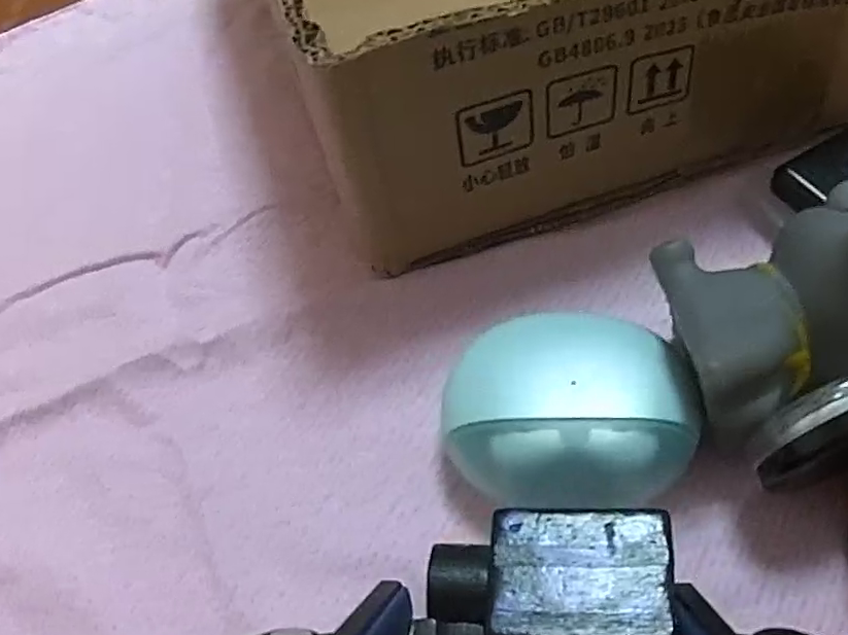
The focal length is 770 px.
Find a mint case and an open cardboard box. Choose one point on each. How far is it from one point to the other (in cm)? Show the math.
Mint case: at (569, 416), depth: about 16.2 cm
Open cardboard box: at (608, 34), depth: about 16.6 cm
Difference in the image plane: about 9.1 cm
Depth difference = 16.6 - 16.2 = 0.4 cm
Straight-line distance = sqrt(difference in the image plane^2 + depth difference^2) = sqrt(9.1^2 + 0.4^2) = 9.1 cm
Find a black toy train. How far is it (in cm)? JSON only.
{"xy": [547, 610], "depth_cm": 13.0}
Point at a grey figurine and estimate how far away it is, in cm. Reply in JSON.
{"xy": [814, 302], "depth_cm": 15.7}
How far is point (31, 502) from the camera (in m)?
0.17
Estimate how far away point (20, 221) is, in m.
0.23
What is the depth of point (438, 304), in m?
0.20
